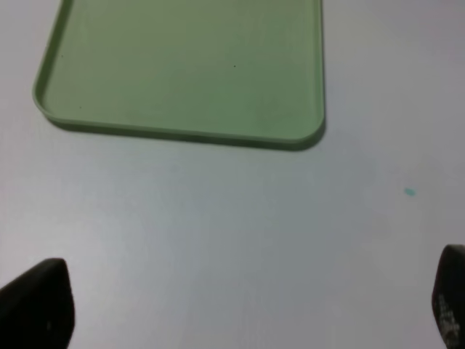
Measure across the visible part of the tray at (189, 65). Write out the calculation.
True size ≈ 27.5 cm
Edge pixels: (38, 75), (323, 75)
Size in pixels = 323 − 38 = 285 px
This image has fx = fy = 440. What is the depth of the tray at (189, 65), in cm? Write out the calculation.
Depth = focal length × true size / size in pixels = 440 × 27.5 / 285 = 42.5 cm
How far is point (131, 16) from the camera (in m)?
0.47
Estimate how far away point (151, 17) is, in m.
0.47
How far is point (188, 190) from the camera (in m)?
0.38
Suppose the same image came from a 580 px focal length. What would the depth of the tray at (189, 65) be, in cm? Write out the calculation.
Depth = focal length × true size / size in pixels = 580 × 27.5 / 285 = 56.0 cm
